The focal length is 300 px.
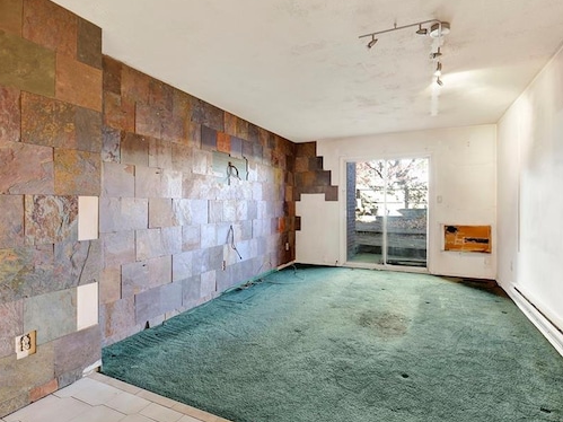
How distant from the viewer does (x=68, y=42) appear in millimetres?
2116

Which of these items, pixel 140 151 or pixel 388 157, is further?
pixel 388 157

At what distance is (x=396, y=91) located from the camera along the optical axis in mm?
3462

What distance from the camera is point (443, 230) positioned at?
521 cm

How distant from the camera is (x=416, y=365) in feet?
7.64

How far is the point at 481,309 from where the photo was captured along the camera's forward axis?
351 cm

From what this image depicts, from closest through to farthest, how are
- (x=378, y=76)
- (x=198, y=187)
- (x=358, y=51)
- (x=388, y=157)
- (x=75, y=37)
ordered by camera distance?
1. (x=75, y=37)
2. (x=358, y=51)
3. (x=378, y=76)
4. (x=198, y=187)
5. (x=388, y=157)

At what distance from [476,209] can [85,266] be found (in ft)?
17.9

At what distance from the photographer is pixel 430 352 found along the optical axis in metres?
2.52

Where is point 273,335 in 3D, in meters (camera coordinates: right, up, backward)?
(-0.07, -1.19, -2.90)

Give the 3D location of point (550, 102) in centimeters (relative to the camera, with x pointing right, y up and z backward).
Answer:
(244, 99, -264)

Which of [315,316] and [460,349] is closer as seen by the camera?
[460,349]

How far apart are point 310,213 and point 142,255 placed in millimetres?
3762

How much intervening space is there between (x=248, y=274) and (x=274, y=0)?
12.5 feet

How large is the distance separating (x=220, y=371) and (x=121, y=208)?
1.74 m

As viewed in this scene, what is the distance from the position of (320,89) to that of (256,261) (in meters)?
2.92

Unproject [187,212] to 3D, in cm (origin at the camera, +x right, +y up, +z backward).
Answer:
(-112, -2, -366)

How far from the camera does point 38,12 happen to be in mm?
1964

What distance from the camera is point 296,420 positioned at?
175 cm

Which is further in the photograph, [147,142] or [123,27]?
[147,142]

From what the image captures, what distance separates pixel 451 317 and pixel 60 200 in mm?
3798

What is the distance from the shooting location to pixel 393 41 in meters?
2.36

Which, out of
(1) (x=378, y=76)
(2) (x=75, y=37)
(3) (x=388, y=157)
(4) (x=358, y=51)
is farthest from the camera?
(3) (x=388, y=157)
